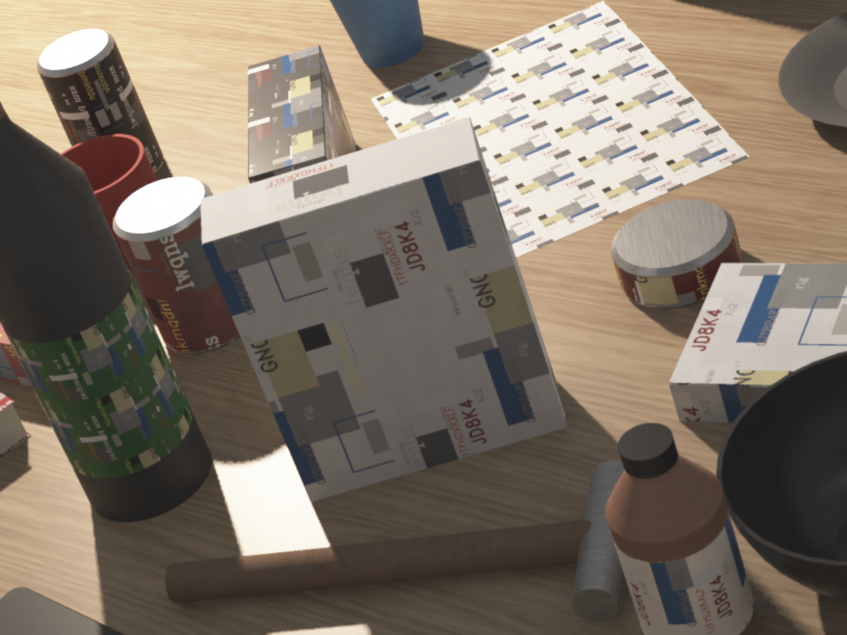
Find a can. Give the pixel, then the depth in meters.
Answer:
(175, 265), 1.618 meters

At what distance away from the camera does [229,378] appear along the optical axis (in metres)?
1.63

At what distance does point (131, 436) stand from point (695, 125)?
50.3 cm

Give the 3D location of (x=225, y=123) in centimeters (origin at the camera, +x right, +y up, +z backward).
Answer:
(-16.5, 16.2, -193.0)

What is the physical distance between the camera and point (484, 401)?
146.3 cm

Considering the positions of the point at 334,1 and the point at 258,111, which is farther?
the point at 334,1

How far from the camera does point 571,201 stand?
66.44 inches

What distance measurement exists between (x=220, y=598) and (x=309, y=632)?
7.3 cm

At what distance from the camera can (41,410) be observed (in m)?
1.67

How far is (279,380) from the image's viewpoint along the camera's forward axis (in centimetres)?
143.8

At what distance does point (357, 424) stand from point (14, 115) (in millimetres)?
716

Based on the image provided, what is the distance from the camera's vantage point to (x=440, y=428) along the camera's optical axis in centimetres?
147.2

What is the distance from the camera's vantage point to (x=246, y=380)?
5.335ft

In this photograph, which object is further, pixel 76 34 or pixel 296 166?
pixel 76 34

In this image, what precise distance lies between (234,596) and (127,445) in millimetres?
132

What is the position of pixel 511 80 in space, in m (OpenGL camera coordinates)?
(0.070, 0.190, -1.851)

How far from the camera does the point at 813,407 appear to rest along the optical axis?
53.24 inches

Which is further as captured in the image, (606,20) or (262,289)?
(606,20)
